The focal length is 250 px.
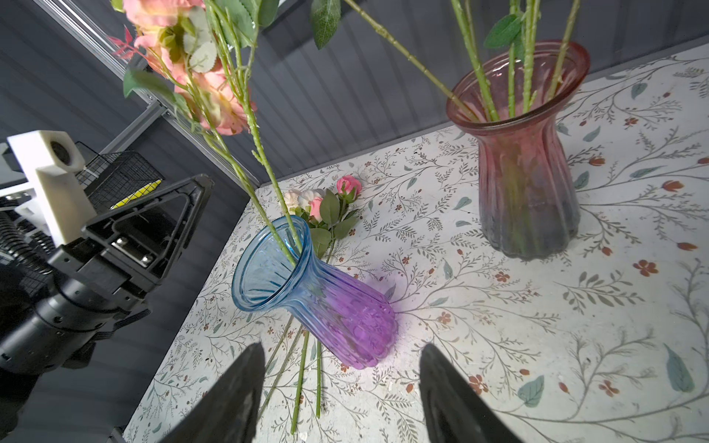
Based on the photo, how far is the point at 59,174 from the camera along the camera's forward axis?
198 mm

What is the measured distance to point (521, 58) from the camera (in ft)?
0.722

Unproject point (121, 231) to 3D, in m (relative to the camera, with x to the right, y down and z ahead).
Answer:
(-0.169, 0.011, 0.191)

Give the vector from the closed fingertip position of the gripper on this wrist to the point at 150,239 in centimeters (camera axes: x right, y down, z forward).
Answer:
(-16.1, -3.1, 11.8)

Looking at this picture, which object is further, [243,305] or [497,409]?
[497,409]

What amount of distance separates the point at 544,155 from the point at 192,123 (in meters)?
0.329

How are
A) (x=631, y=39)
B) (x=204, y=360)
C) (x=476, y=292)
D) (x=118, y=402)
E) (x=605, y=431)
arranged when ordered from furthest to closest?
(x=118, y=402) → (x=204, y=360) → (x=631, y=39) → (x=476, y=292) → (x=605, y=431)

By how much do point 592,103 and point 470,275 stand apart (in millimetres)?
329

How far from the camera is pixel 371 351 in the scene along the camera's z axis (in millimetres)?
317

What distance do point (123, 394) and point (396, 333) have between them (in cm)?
73.0

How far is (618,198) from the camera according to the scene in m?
0.304

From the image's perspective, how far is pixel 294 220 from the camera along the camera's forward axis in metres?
0.262

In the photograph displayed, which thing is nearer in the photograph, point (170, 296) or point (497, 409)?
point (497, 409)

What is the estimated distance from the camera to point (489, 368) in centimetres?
28.1

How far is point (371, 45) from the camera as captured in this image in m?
0.505

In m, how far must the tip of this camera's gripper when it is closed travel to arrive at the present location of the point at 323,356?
0.351

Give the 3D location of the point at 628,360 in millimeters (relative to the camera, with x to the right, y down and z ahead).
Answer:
(267, 126, 231)

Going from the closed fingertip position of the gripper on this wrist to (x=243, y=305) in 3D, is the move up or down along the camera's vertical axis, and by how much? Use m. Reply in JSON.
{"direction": "down", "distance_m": 0.027}

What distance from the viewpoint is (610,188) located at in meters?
0.315

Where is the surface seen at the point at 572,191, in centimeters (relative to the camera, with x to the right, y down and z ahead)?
(24.4, -2.3, 26.1)

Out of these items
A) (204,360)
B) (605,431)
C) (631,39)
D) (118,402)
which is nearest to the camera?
(605,431)

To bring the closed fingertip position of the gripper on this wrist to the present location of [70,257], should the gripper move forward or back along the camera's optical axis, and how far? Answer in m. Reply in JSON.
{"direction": "forward", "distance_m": 0.082}

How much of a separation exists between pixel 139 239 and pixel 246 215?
687mm

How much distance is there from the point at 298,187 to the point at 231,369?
70.7 centimetres

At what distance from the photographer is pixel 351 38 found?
505 millimetres

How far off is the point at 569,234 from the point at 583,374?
0.134 meters

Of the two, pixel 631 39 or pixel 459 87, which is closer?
pixel 459 87
